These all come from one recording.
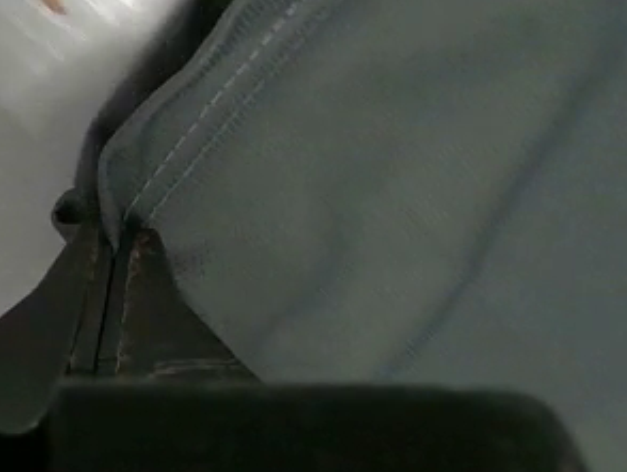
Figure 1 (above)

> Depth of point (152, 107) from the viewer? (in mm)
The camera is 150 millimetres from point (152, 107).
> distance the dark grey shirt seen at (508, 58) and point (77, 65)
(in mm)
Close to 84 millimetres.
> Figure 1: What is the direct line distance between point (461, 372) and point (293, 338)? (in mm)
roughly 45 millimetres
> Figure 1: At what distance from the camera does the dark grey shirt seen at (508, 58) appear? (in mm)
Close to 170 millimetres.
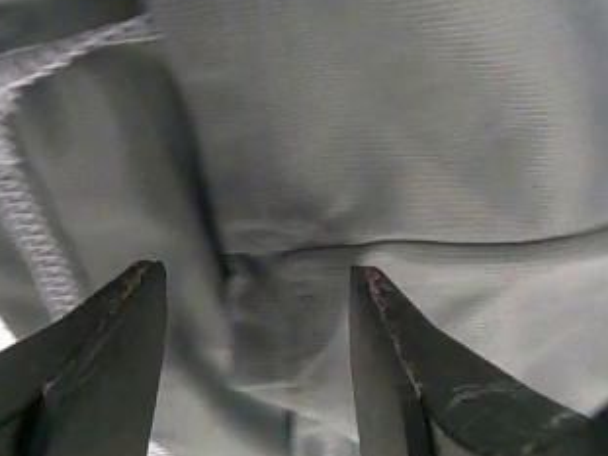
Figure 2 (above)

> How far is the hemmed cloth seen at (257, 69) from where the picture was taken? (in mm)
Estimated at 139 millimetres.
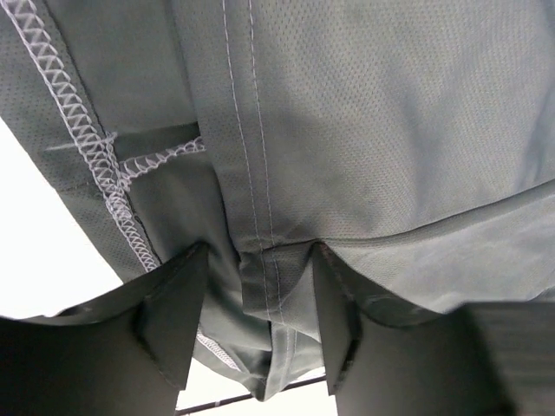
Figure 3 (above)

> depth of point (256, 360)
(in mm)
That's 238 millimetres.
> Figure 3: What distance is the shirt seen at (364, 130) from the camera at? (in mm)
It's about 113 millimetres away.
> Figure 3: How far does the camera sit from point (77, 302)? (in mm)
Close to 148 millimetres.
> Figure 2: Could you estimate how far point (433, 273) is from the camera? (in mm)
The depth is 188 millimetres.
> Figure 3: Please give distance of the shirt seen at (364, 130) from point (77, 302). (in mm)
About 138 millimetres.
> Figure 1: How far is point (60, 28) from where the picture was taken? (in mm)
The depth is 138 millimetres.
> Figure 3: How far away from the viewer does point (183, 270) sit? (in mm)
It's roughly 109 millimetres from the lens.
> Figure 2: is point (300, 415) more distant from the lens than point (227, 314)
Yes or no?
yes
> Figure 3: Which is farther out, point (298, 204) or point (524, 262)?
Point (524, 262), it's more distant.
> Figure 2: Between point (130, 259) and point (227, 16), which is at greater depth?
Looks like point (130, 259).
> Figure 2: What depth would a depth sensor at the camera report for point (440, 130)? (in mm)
Approximately 160 millimetres.
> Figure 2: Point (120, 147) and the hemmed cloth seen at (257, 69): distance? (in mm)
About 30 millimetres, straight-line.
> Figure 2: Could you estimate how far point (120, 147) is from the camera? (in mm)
The camera is 143 millimetres from point (120, 147).
